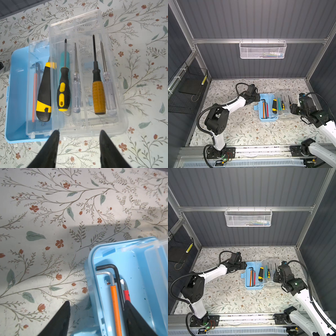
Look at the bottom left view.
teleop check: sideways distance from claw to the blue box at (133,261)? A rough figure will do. 10 cm to the right
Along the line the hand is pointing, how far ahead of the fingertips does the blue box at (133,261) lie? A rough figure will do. 14 cm
